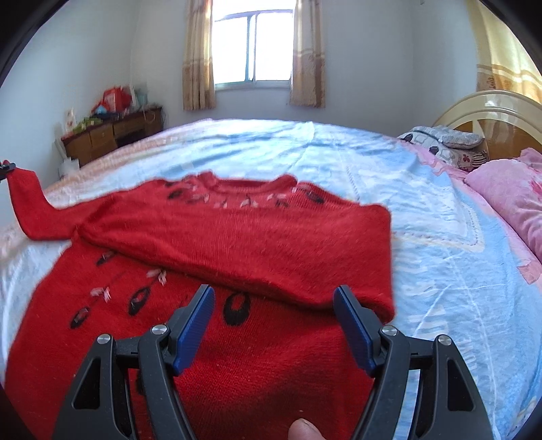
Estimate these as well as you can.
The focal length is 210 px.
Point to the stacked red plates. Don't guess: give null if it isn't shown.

null

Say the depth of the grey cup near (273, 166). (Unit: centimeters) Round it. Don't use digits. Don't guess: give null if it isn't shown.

null

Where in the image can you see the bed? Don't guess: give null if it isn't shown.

(440, 271)

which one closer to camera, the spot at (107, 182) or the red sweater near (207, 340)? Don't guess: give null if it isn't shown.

The red sweater near (207, 340).

